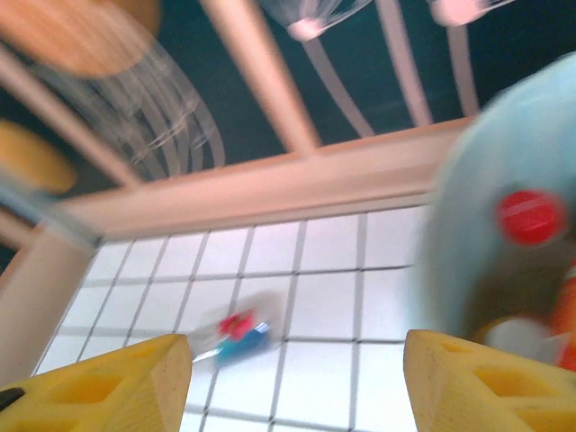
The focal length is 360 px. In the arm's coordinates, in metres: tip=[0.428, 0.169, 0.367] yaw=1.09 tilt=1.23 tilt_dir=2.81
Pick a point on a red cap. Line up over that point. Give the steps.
Red cap: at (530, 217)
Where the gripper would land: below the image
Offset right in the image ≈ 0.104 m
Offset up in the image ≈ 0.102 m
Image right, in the arm's axes = (cos(yaw), sin(yaw)) = (cos(1.09), sin(1.09)) = (0.462, 0.887)
Image up, in the arm's axes = (-sin(yaw), cos(yaw)) = (-0.887, 0.462)
Move = offset right × image right + offset up × image up = 0.104 × (0.462, 0.887) + 0.102 × (-0.887, 0.462) = (-0.042, 0.139) m
Target = tip + move = (0.428, 0.169) + (-0.042, 0.139) = (0.386, 0.308) m
Distance to move = √((-0.042)² + 0.139²) = 0.145 m
Already lined up (within 0.02 m)? 0.145 ≥ 0.02, so no
